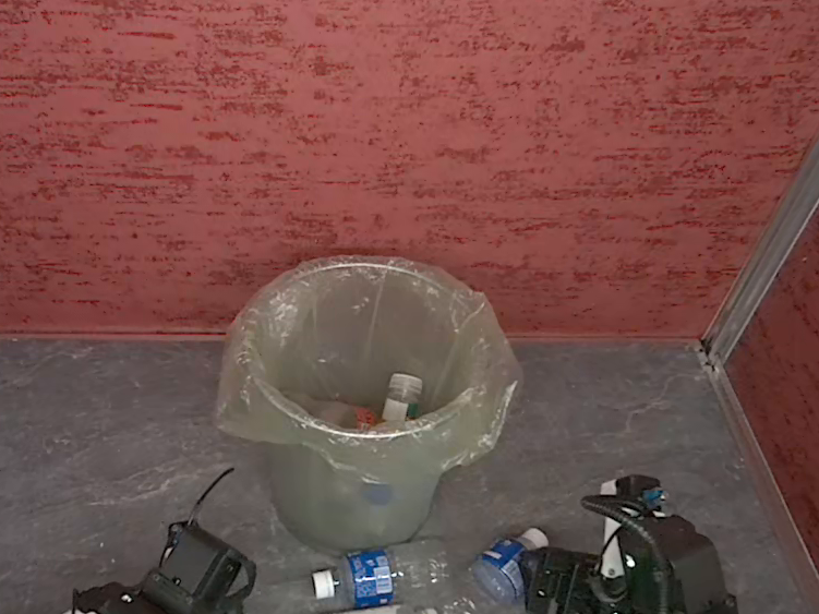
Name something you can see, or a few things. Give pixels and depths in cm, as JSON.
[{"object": "grey mesh waste bin", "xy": [362, 383], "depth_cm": 102.1}, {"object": "clear plastic bin liner", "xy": [377, 371], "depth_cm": 101.0}]
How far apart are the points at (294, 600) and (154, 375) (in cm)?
43.7
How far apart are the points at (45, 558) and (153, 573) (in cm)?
37.1
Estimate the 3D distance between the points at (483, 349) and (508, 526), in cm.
29.5
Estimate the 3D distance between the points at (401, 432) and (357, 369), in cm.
27.0
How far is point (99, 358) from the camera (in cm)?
122.3
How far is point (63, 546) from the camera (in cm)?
101.5
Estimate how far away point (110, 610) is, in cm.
62.4
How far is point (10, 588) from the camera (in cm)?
97.9
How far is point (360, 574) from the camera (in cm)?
91.6
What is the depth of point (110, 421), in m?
1.14
